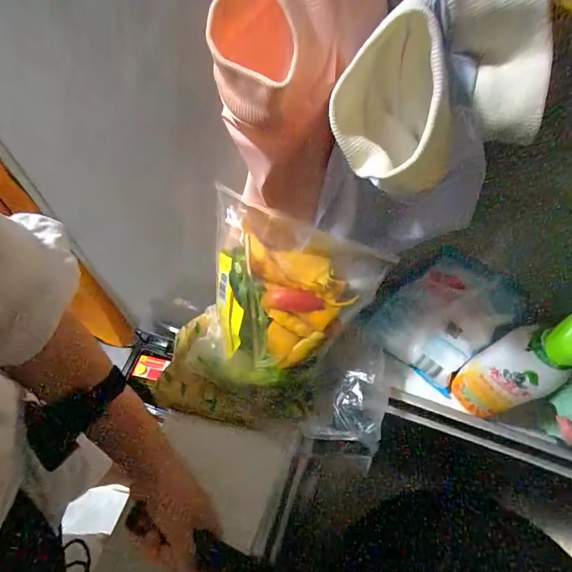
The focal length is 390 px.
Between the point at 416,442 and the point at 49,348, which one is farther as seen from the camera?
the point at 416,442

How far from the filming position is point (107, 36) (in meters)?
0.334

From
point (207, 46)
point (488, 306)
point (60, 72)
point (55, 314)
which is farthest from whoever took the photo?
point (488, 306)

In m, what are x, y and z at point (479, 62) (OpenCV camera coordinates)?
(0.116, -0.134, 0.235)

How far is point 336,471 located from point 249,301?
231 mm

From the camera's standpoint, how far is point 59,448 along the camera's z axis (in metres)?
0.381

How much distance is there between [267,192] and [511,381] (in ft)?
1.005

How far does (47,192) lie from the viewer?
587 mm

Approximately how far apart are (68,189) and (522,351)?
0.605 metres

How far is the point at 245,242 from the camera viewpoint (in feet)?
1.326

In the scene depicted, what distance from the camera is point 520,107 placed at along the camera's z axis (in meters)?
0.234

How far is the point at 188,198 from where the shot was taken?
1.582 ft

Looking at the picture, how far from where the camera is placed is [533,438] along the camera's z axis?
1.549 ft

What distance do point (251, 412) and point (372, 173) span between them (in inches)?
13.56

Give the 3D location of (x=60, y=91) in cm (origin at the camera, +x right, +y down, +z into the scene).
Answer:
(-24.8, -21.3, 43.1)

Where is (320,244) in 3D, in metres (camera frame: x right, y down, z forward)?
(0.036, -0.043, 0.405)

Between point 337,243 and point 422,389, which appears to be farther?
point 422,389

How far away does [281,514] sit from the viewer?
462 mm

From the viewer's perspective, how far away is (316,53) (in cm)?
20.8

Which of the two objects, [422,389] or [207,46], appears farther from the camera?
[422,389]

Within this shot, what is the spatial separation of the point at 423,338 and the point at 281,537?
0.290 meters

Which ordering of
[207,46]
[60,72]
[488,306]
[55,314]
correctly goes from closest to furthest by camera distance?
[207,46] → [55,314] → [60,72] → [488,306]

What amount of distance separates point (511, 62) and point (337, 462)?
0.414 meters
